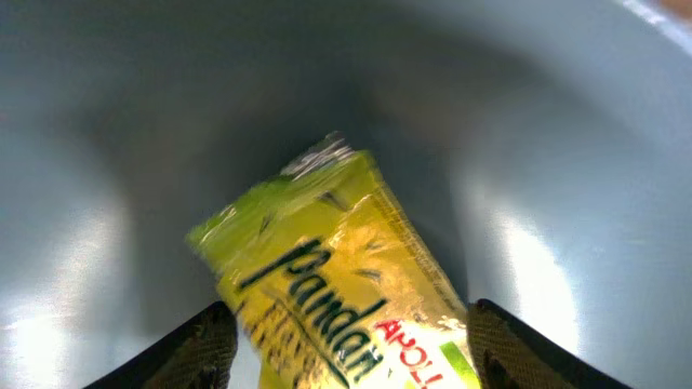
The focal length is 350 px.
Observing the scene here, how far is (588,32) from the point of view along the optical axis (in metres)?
0.10

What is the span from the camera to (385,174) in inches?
3.85

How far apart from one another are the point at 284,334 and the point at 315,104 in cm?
5.9

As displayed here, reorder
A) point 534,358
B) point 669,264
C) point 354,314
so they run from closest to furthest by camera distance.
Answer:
point 534,358
point 354,314
point 669,264

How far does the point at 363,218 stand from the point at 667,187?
0.10m

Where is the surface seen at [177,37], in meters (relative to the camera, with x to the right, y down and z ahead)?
(-0.043, -0.040, 0.088)

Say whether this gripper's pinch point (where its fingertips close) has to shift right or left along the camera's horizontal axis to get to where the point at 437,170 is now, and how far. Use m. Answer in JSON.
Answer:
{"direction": "right", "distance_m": 0.026}

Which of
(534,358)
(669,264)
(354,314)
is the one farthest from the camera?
(669,264)

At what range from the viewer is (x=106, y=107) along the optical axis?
8.9 cm

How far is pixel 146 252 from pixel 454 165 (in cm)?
8.9

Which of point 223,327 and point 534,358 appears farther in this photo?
point 223,327

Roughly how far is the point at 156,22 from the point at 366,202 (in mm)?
69

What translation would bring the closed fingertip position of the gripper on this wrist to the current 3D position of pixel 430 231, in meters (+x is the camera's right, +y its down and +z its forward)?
(0.025, -0.023, 0.007)

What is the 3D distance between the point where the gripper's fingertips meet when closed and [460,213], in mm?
44

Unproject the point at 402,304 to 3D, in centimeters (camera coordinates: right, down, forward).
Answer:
(1.3, 2.7, 8.7)

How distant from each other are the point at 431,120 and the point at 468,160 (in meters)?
0.02

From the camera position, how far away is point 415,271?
87 millimetres

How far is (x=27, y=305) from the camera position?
96 mm

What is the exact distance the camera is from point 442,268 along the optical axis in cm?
10.4

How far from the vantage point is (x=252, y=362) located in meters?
0.10

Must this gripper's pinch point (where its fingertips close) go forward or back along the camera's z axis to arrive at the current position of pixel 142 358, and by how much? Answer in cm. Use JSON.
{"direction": "back", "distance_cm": 3.0}

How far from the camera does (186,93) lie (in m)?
0.09

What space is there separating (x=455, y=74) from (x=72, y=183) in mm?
107

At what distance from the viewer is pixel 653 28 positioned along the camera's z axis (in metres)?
0.10

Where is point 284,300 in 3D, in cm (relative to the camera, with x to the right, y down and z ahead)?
(-1.5, 2.5, 8.4)

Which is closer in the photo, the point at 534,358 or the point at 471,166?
the point at 534,358
